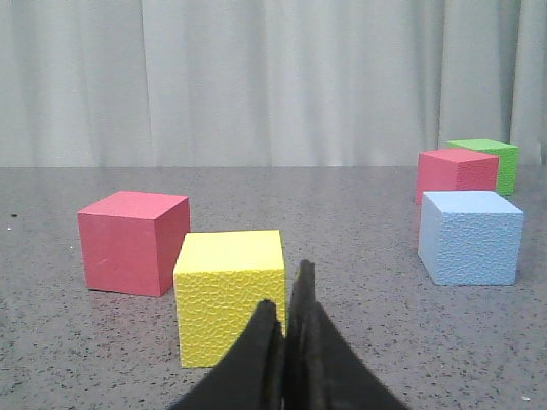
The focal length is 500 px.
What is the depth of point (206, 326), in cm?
27.9
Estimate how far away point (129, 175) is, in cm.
73.3
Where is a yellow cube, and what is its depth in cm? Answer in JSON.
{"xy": [226, 271], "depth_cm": 26.9}
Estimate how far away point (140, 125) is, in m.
0.78
